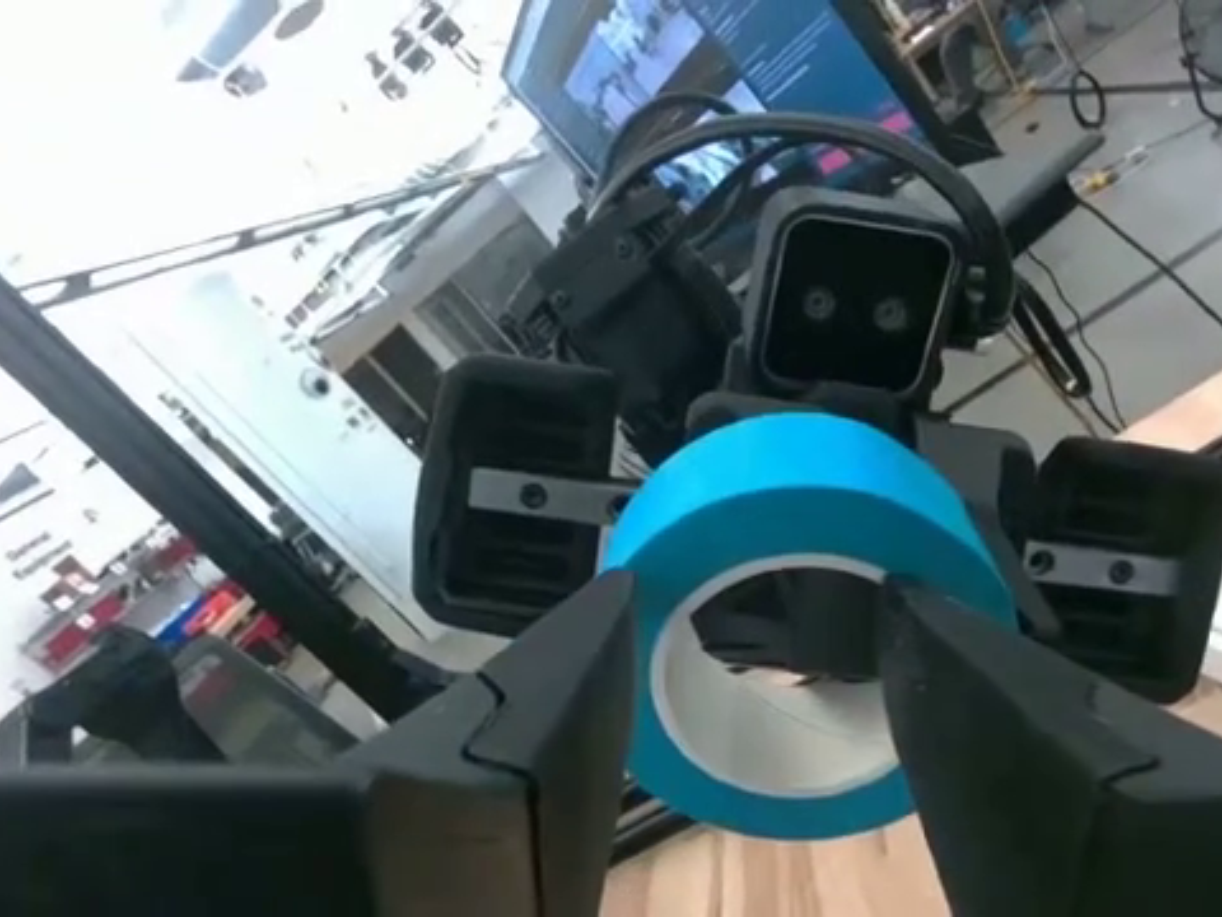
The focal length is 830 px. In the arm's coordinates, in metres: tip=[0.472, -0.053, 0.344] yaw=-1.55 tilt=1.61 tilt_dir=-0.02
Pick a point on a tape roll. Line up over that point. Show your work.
Tape roll: at (795, 492)
Spot straight below the gripper: (763, 604)
Error right in the picture ≈ 0.013 m
Error up in the picture ≈ -0.003 m
Picture right, in the arm's axes = (cos(yaw), sin(yaw)) = (cos(-1.55), sin(-1.55)) = (0.021, -1.000)
Picture up, in the arm's axes = (-sin(yaw), cos(yaw)) = (1.000, 0.021)
Move = error right * picture right + error up * picture up = 0.013 * (0.021, -1.000) + (-0.003) * (1.000, 0.021) = (-0.003, -0.013) m
Target = tip + move = (0.472, -0.053) + (-0.003, -0.013) = (0.469, -0.066) m
Length of the move = sqrt((-0.003)^2 + (-0.013)^2) = 0.013 m
Lined up to begin with (within 0.02 m)? 0.013 < 0.02, so yes
